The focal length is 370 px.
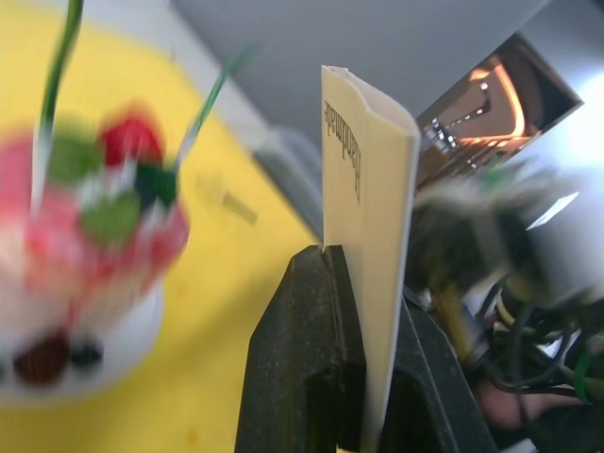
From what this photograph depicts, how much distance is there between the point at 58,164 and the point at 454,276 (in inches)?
7.08

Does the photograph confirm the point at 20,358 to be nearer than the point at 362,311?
No

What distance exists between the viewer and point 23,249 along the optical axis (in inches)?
4.70

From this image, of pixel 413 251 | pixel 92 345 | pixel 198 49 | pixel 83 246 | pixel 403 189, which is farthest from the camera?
pixel 198 49

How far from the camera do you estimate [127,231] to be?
12.9 cm

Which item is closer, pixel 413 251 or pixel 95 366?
pixel 95 366

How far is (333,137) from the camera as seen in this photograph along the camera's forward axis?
0.083 m

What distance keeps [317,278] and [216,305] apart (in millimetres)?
192

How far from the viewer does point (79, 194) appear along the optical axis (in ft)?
0.425

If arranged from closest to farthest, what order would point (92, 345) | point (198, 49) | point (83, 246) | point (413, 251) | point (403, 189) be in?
point (403, 189) < point (83, 246) < point (92, 345) < point (413, 251) < point (198, 49)

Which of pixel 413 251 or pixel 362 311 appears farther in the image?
pixel 413 251

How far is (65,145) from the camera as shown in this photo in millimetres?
138

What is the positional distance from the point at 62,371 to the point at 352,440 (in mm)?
131

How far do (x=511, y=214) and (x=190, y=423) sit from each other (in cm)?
18.8

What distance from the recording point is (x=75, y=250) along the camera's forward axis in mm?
123

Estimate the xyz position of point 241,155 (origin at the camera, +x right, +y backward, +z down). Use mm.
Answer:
(-68, -436, -78)

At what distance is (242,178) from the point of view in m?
0.398

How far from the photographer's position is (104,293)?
0.453ft

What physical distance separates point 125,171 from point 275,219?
10.36 inches

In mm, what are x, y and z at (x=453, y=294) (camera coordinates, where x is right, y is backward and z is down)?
(79, -192, 37)

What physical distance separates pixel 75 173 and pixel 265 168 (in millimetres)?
358

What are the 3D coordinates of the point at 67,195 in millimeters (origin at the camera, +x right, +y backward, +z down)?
(-79, -128, -9)

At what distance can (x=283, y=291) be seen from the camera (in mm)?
69
